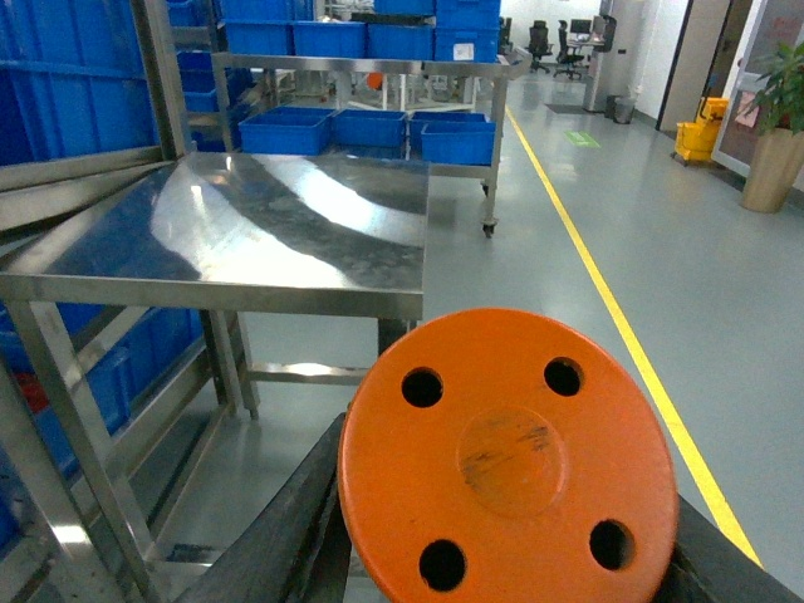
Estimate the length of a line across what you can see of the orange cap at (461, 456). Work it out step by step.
Real size ~ 4.4 cm
Opposite edges: (341, 456), (668, 456)
Size in pixels = 668 - 341 = 327 px
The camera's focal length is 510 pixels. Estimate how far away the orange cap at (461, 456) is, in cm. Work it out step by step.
Distance from the camera = focal length * real size / size in pixels = 510 * 4.4 / 327 = 6.9 cm
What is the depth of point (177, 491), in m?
1.206
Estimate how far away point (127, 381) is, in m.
1.099
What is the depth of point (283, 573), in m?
0.063
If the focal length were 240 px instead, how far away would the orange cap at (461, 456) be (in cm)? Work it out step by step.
Distance from the camera = focal length * real size / size in pixels = 240 * 4.4 / 327 = 3.2 cm
